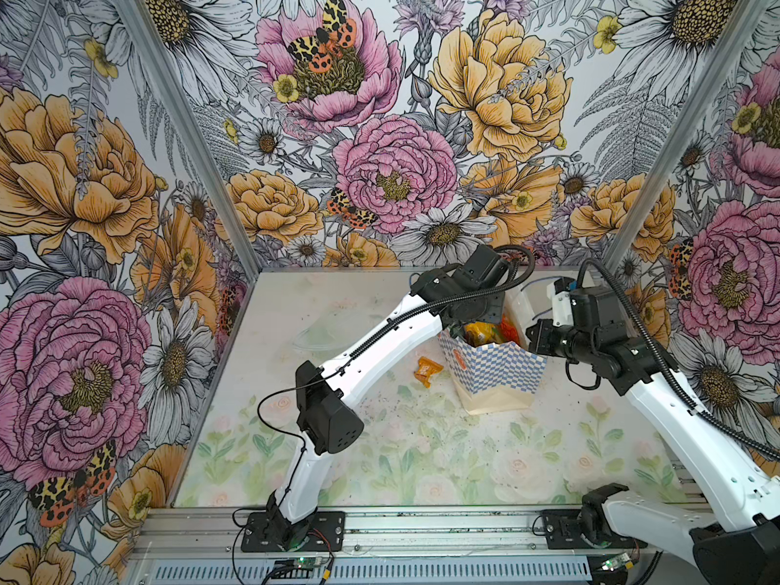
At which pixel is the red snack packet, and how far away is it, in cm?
(508, 331), 91.8 cm
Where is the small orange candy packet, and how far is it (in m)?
(427, 367), 0.979 m
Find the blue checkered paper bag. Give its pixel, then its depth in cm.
(497, 377), 83.1 cm
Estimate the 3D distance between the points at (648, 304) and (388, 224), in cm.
80.2
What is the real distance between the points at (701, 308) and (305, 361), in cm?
91.2
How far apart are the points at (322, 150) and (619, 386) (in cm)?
85.3
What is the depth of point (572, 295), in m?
0.59
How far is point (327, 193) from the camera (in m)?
1.04
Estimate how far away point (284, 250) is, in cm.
120.5
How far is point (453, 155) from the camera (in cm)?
97.1
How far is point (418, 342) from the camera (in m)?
0.55
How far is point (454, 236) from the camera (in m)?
1.17
